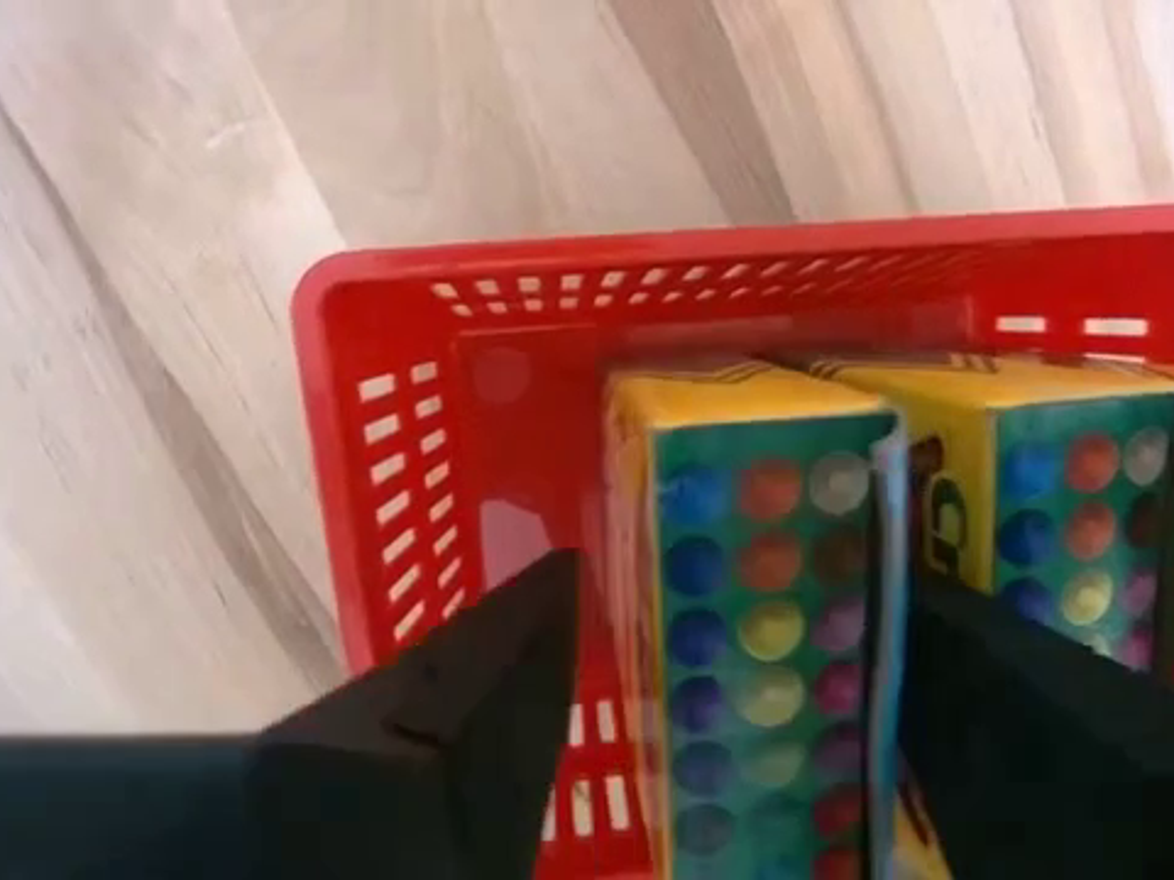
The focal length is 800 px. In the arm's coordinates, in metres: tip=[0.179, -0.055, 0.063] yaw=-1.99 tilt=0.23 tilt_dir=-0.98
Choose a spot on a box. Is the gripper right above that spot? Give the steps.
Box: at (756, 453)
Going straight down, the gripper lands at: (742, 580)
Gap right in the image ≈ -0.005 m
Gap up in the image ≈ 0.023 m
Image right, in the arm's axes = (cos(yaw), sin(yaw)) = (cos(-1.99), sin(-1.99)) = (-0.407, -0.913)
Image up, in the arm's axes = (-sin(yaw), cos(yaw)) = (0.913, -0.407)
Move = gap right · image right + gap up · image up = -0.005 · (-0.407, -0.913) + 0.023 · (0.913, -0.407) = (0.023, -0.005) m
New position = tip + move = (0.179, -0.055) + (0.023, -0.005) = (0.202, -0.060) m
Length of the move = √(0.023² + (-0.005)²) = 0.024 m
Lined up (within 0.02 m)? 0.024 ≥ 0.02, so no
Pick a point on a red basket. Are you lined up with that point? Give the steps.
Red basket: at (463, 333)
Going straight down, the gripper lands at: (742, 580)
Gap right in the image ≈ -0.045 m
Gap up in the image ≈ 0.032 m
Image right, in the arm's axes = (cos(yaw), sin(yaw)) = (cos(-1.99), sin(-1.99)) = (-0.407, -0.913)
Image up, in the arm's axes = (-sin(yaw), cos(yaw)) = (0.913, -0.407)
Move = gap right · image right + gap up · image up = -0.045 · (-0.407, -0.913) + 0.032 · (0.913, -0.407) = (0.048, 0.028) m
New position = tip + move = (0.179, -0.055) + (0.048, 0.028) = (0.227, -0.027) m
Length of the move = √(0.048² + 0.028²) = 0.056 m
Lined up (within 0.02 m)? 0.056 ≥ 0.02, so no
